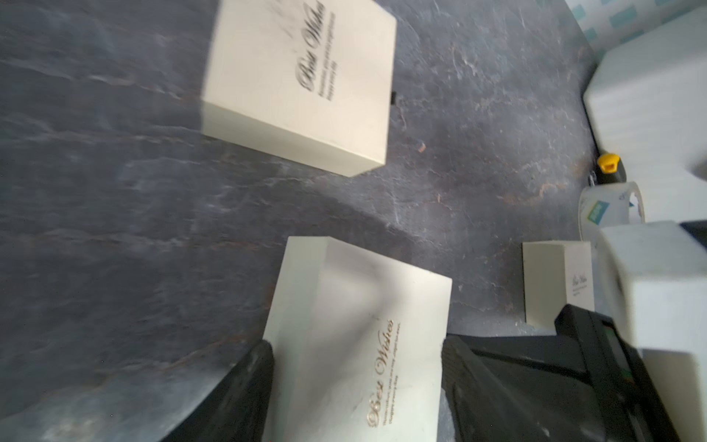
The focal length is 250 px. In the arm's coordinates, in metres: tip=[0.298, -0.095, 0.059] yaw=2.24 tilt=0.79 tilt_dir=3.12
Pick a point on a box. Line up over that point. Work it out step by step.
Box: pixel (345, 306)
Where the gripper would land: (353, 352)
Offset right in the picture ≈ -0.004 m
Offset up in the picture ≈ 0.016 m
Picture right, in the arm's axes = (cos(yaw), sin(yaw)) = (cos(2.24), sin(2.24)) = (-0.620, 0.784)
Picture up, in the arm's axes = (-sin(yaw), cos(yaw)) = (-0.784, -0.620)
Move = offset right · picture right + offset up · picture up = -0.004 · (-0.620, 0.784) + 0.016 · (-0.784, -0.620) = (-0.010, -0.013) m
New position = tip + move = (0.298, -0.095) + (-0.010, -0.013) = (0.288, -0.108) m
Distance to move = √((-0.010)² + (-0.013)²) = 0.016 m
Lined up before moving (within 0.02 m)? 0.016 < 0.02, so yes
